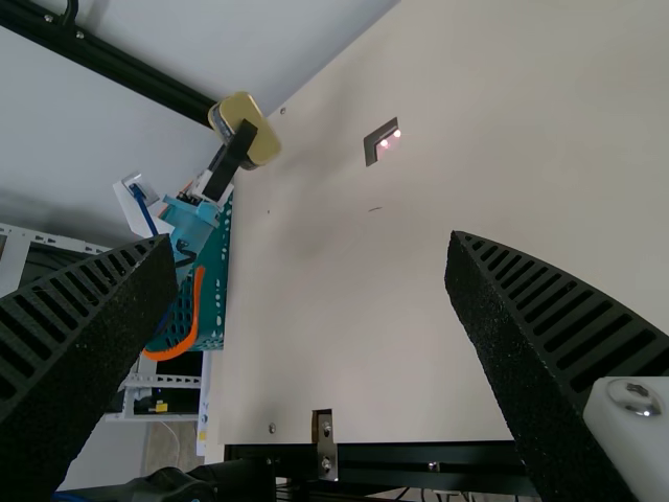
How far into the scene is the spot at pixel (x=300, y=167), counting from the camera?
roughly 69.9 centimeters
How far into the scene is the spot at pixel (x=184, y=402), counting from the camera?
roughly 143.8 centimeters
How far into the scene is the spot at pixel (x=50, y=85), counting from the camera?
roughly 79.5 centimeters
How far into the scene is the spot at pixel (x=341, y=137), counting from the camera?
roughly 63.8 centimeters
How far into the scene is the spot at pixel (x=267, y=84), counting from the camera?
roughly 81.8 centimeters
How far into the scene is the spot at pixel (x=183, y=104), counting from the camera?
roughly 80.1 centimeters
